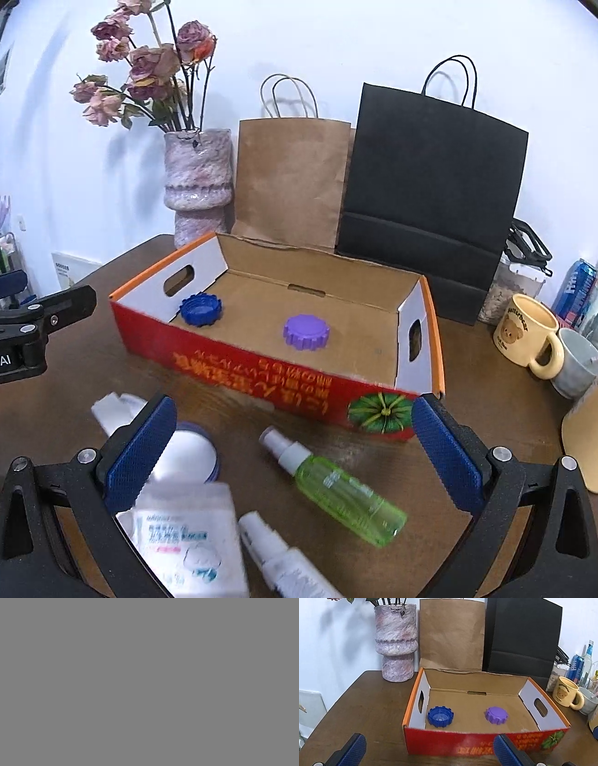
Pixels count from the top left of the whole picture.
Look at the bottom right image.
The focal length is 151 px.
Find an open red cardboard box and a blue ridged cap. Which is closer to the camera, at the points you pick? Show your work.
Open red cardboard box: pixel (479, 745), depth ≈ 21.9 cm
Blue ridged cap: pixel (440, 716), depth ≈ 31.2 cm
Depths: 21.9 < 31.2
Closer: open red cardboard box
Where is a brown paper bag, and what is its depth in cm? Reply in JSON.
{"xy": [451, 633], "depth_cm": 42.6}
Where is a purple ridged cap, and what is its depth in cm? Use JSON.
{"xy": [496, 715], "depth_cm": 31.6}
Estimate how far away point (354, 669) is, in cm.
57.8
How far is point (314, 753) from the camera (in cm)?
21.6
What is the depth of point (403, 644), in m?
0.403
